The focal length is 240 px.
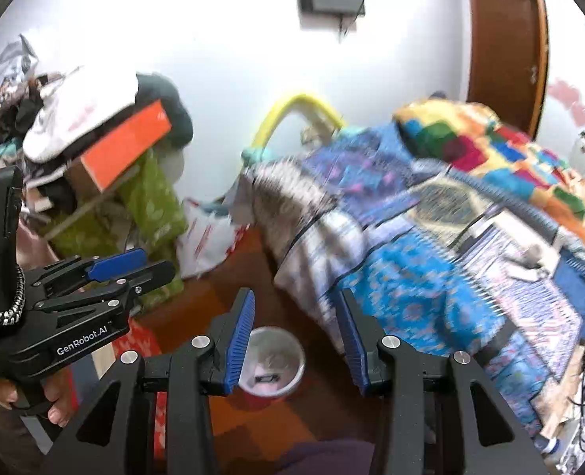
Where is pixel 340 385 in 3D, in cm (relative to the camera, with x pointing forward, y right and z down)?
(62.7, 14.3, 44.4)

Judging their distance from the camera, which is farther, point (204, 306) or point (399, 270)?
point (204, 306)

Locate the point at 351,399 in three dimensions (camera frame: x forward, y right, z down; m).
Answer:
(0.590, 0.174, 0.478)

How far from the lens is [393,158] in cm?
59.2

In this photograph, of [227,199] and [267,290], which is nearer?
[227,199]

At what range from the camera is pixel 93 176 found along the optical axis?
0.356 m

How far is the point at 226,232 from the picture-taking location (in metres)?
0.979

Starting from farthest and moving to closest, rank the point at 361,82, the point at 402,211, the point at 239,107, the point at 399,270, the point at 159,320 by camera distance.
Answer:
the point at 361,82 > the point at 239,107 > the point at 159,320 > the point at 402,211 > the point at 399,270

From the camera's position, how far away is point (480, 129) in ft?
2.068

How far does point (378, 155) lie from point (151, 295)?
3.030ft

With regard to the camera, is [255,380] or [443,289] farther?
[255,380]

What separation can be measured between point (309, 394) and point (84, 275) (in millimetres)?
688

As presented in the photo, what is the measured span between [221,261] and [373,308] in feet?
2.571

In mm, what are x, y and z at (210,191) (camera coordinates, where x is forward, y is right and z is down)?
(1169, -411, -233)

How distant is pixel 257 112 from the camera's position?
1063 mm

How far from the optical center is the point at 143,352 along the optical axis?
0.583 m

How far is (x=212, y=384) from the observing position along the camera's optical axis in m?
0.063

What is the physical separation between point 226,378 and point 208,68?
1113 millimetres

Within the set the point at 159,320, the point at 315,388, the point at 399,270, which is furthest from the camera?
the point at 159,320

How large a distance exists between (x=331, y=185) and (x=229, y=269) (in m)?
0.661

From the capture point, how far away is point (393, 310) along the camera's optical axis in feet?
1.134

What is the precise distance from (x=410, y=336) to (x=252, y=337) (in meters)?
0.410

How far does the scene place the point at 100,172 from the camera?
0.371m
